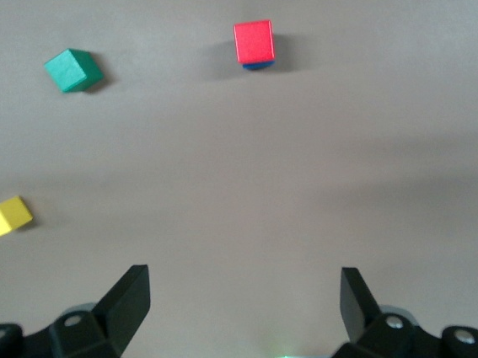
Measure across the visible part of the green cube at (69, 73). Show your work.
Real span ≈ 6.5 cm
Opposite edges: (56, 82), (92, 59)
Apparent span = √((92 - 56)² + (82 - 59)²) = 43 px
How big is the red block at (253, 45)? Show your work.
Real span ≈ 5.0 cm
Opposite edges: (251, 22), (256, 62)
Apparent span = √((256 - 251)² + (62 - 22)²) = 40 px
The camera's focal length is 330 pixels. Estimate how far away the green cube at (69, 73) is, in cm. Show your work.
Depth = focal length × real span / apparent span = 330 × 6.5 / 43 = 49.9 cm
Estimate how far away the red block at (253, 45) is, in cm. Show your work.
Depth = focal length × real span / apparent span = 330 × 5.0 / 40 = 41.2 cm
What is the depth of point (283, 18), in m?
0.508
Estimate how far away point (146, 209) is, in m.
0.592
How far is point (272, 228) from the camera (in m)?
0.592
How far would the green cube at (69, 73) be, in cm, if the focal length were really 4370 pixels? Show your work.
Depth = focal length × real span / apparent span = 4370 × 6.5 / 43 = 660.6 cm
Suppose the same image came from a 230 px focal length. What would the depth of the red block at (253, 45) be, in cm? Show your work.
Depth = focal length × real span / apparent span = 230 × 5.0 / 40 = 28.8 cm
